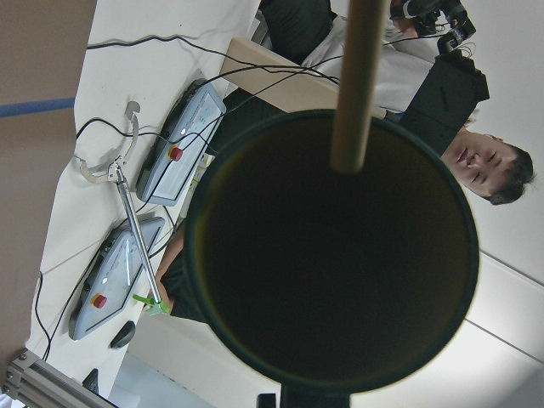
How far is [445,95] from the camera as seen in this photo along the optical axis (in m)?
0.832

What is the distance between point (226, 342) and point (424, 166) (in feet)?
0.248

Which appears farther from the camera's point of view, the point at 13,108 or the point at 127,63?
the point at 127,63

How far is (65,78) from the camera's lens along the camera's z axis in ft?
1.164

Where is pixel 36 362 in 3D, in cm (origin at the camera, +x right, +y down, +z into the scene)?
(-31.9, 21.1, 53.1)

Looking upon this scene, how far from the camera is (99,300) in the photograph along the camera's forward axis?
88.1 cm

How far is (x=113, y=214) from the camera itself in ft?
2.734

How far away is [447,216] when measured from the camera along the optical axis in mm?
117

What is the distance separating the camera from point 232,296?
0.500 ft

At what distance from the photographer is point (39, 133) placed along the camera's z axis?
1.180 ft

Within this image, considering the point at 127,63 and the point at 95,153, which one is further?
the point at 95,153

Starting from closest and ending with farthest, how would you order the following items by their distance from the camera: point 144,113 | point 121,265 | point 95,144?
1. point 95,144
2. point 144,113
3. point 121,265

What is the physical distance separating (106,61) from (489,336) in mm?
2553

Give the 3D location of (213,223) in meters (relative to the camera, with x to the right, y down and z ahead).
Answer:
(-0.018, 0.005, 0.122)

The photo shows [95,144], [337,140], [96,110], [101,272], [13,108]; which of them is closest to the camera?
[337,140]

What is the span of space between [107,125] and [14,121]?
12.88 inches

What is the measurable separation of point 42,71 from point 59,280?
21.59 inches

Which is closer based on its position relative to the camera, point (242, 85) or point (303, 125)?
point (303, 125)

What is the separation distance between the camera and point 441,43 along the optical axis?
0.862 meters

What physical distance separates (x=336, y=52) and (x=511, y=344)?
6.788 feet

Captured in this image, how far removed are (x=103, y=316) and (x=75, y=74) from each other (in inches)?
30.83

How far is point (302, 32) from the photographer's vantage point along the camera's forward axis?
3.861 ft

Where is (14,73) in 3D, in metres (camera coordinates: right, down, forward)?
(-0.199, -0.103, 0.304)
